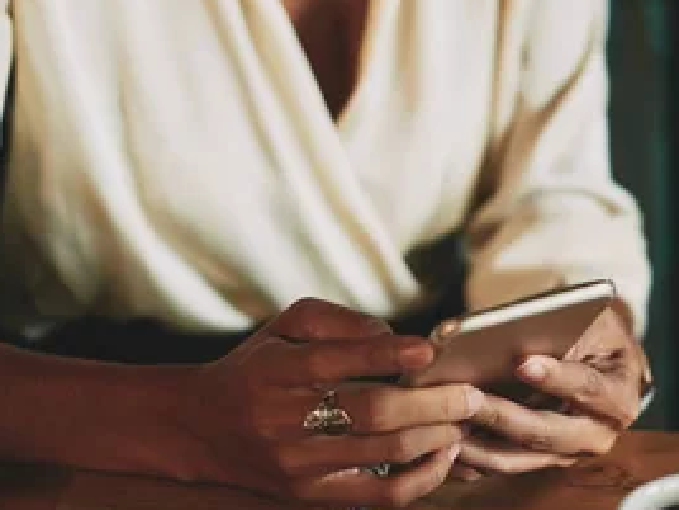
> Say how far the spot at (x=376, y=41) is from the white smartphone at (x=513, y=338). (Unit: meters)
~0.450m
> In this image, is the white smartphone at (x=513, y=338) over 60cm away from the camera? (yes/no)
Yes
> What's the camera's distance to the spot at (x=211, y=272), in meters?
~1.786m
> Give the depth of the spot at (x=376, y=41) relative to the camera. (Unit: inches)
~68.4in
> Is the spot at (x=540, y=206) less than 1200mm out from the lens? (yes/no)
No
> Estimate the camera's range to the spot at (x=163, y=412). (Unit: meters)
~1.408m
